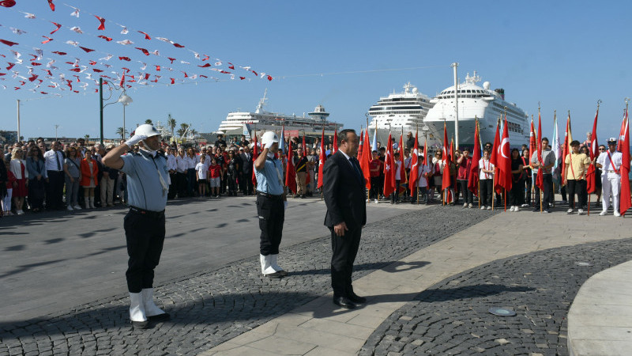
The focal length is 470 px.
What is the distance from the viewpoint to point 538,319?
4.54 metres

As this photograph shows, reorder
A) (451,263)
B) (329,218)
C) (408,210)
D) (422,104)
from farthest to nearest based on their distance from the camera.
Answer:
(422,104) → (408,210) → (451,263) → (329,218)

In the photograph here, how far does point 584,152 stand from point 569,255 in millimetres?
6567

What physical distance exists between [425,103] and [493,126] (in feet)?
58.1

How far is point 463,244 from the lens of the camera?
8.55 meters

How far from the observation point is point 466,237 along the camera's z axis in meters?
9.20

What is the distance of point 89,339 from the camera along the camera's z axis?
13.5ft

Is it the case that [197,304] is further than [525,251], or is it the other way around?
[525,251]

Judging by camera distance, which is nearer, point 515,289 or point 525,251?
point 515,289

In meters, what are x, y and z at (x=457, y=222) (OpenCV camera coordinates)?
(3.36, 1.06, 11.23)

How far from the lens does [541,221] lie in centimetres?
1129

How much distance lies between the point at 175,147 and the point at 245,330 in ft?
47.2

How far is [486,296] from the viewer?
17.3 ft

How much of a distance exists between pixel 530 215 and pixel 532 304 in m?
8.24

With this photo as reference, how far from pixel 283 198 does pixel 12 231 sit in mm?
6644

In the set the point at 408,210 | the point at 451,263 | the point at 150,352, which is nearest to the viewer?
the point at 150,352

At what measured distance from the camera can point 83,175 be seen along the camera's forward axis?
13641mm

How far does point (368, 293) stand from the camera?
18.3 ft

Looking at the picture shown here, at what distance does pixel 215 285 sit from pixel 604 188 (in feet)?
36.3

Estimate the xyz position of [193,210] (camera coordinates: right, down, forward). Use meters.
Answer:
(-3.47, 0.93, 13.32)

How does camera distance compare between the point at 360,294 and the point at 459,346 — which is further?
the point at 360,294

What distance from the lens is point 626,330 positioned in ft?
13.2

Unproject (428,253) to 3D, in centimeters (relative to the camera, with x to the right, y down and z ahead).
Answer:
(185, 124, 775)
